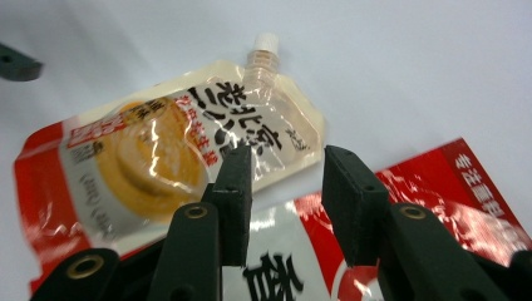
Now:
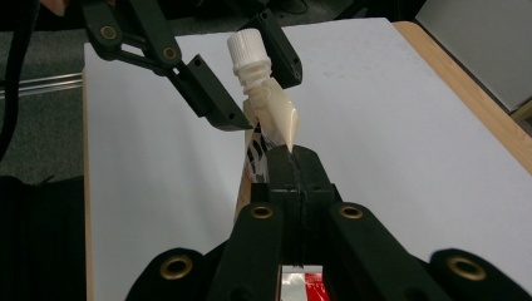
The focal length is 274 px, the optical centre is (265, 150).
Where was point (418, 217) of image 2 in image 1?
[427, 81]
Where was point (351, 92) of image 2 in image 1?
out of view
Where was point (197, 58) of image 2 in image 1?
moved
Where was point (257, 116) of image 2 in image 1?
moved
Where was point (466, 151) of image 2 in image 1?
out of view
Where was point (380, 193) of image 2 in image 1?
[369, 64]
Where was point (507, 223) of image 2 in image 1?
out of view
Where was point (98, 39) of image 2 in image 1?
moved
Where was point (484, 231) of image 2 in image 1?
[514, 76]
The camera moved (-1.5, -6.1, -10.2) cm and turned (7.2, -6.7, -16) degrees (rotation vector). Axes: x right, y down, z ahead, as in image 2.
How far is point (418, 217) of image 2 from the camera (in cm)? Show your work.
Match in image 1: (427, 81)
Lens distortion: small
Corrected for the turn = (427, 81) rotated by (-7.2, 6.7, 16) degrees = (480, 167)
Parallax in x = 480 - 418 = 62 px
Pixels from centre = 480 - 265 = 215 px
Depth = (focal length · move right - pixels from centre · move ahead) / parallax = (274 · (-1.5) - 215 · (-10.2)) / 62 = (-411 - (-2193)) / 62 = 1782 / 62 = 28.7 cm
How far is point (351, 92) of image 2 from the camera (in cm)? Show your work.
Match in image 1: out of view, so can't triangulate
Estimated depth ≈ 38.4 cm
